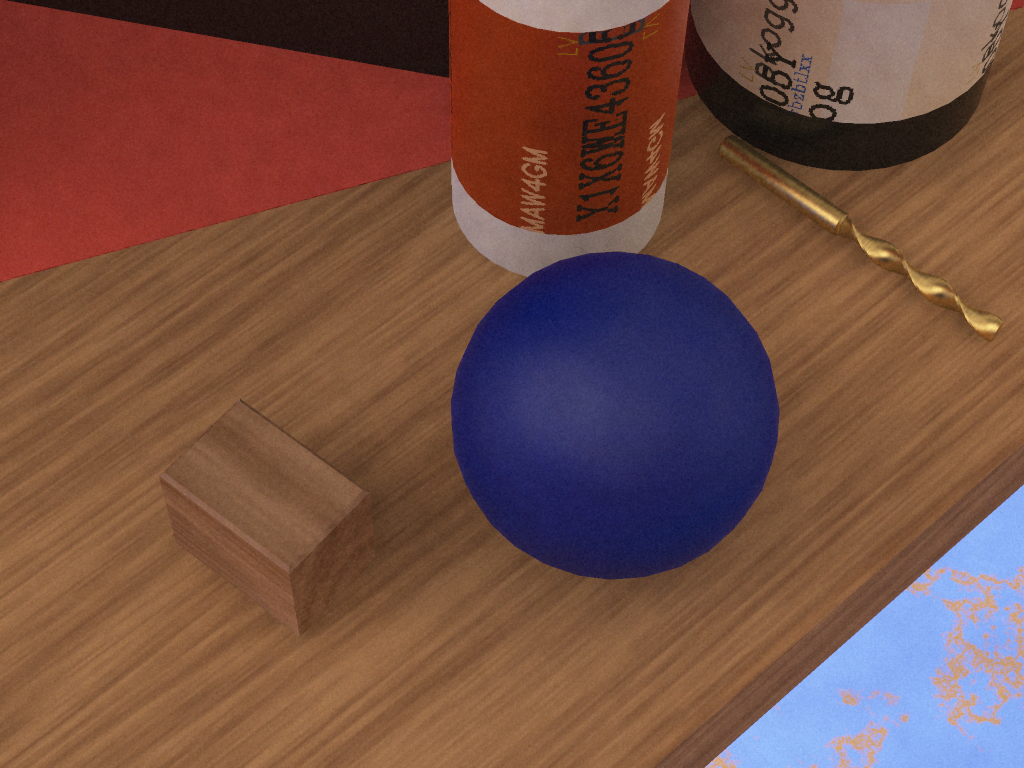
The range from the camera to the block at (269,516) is 13.4 in.
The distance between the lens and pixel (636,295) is 12.9 in.
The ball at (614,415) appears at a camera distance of 12.6 in.
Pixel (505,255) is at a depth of 15.6 in.
